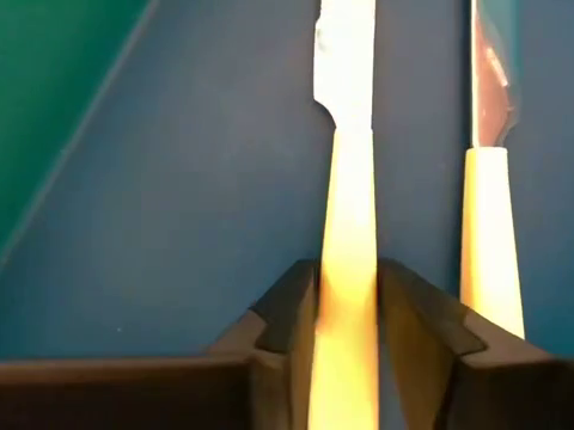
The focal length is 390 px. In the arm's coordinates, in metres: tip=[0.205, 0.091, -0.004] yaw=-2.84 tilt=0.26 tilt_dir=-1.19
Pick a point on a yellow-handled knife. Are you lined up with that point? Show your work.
Yellow-handled knife: pixel (347, 142)
Where the gripper would land: (352, 280)
Gap right in the picture ≈ -0.003 m
Gap up in the picture ≈ 0.039 m
Picture right, in the arm's axes = (cos(yaw), sin(yaw)) = (cos(-2.84), sin(-2.84)) = (-0.955, -0.297)
Picture up, in the arm's axes = (-sin(yaw), cos(yaw)) = (0.297, -0.955)
Move = gap right × picture right + gap up × picture up = -0.003 × (-0.955, -0.297) + 0.039 × (0.297, -0.955) = (0.014, -0.036) m
Target = tip + move = (0.205, 0.091) + (0.014, -0.036) = (0.219, 0.055) m
Distance to move = √(0.014² + (-0.036)²) = 0.039 m
Lined up (within 0.02 m)? 0.039 ≥ 0.02, so no
